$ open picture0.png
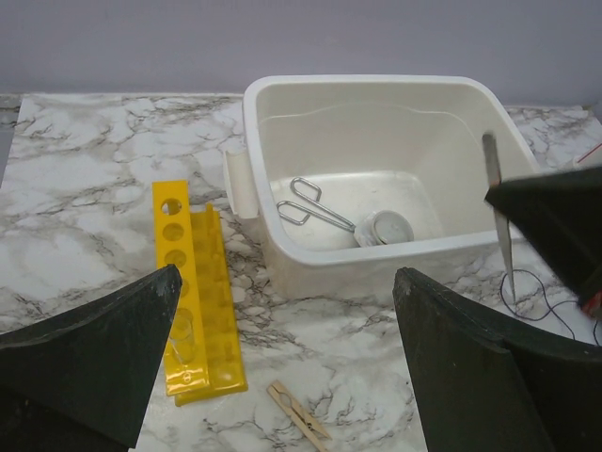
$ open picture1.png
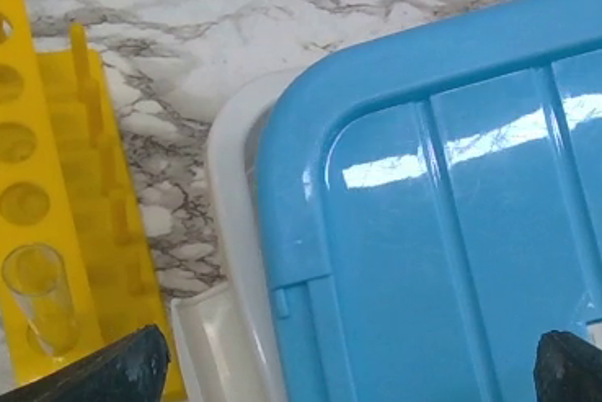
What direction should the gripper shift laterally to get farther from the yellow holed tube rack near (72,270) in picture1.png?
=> Right.
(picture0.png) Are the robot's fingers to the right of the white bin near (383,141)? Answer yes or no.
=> No.
